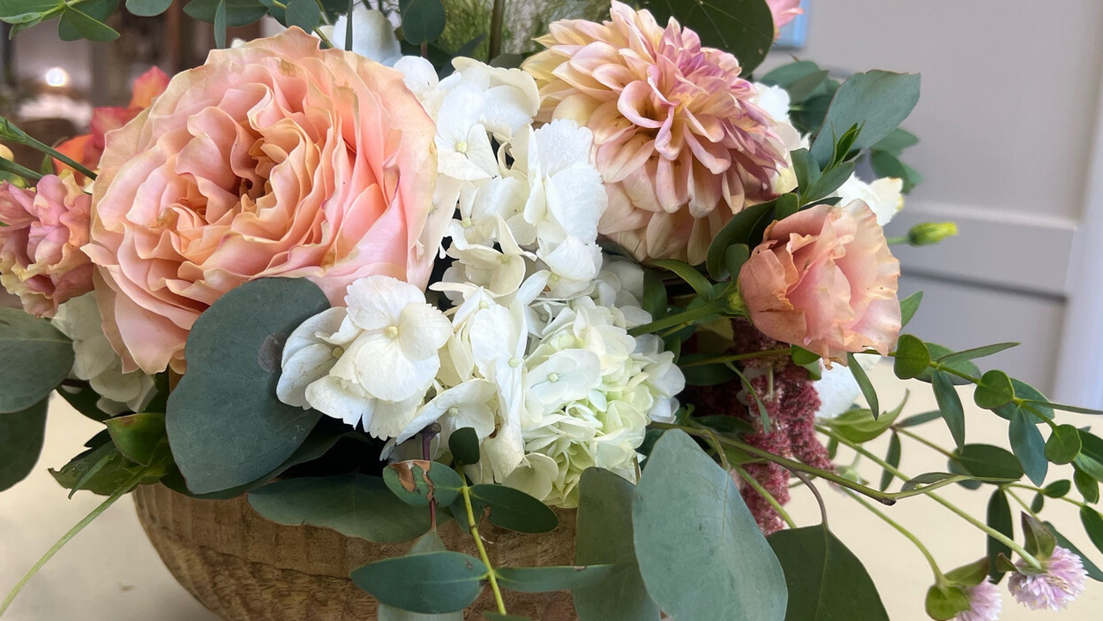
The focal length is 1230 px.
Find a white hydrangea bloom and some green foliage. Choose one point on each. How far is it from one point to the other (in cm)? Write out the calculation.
White hydrangea bloom: pixel (501, 307), depth ≈ 37.7 cm
Green foliage: pixel (706, 555), depth ≈ 34.4 cm
Difference across the image ≈ 9.0 cm
Depth difference = 37.7 - 34.4 = 3.3 cm
Total distance = √(difference across the image² + depth difference²) = √(9.0² + 3.3²) = 9.6 cm
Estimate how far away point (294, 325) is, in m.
0.365
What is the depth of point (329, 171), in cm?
36.5
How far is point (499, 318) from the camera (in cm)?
37.3
